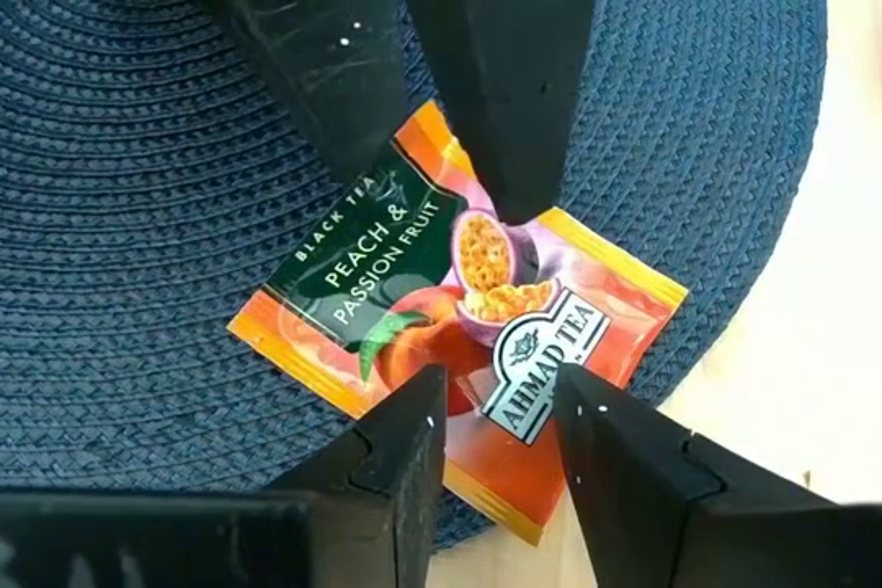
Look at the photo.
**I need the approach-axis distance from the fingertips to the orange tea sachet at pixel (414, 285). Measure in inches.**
0.7 in

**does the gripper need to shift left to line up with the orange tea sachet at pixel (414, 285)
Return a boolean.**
true

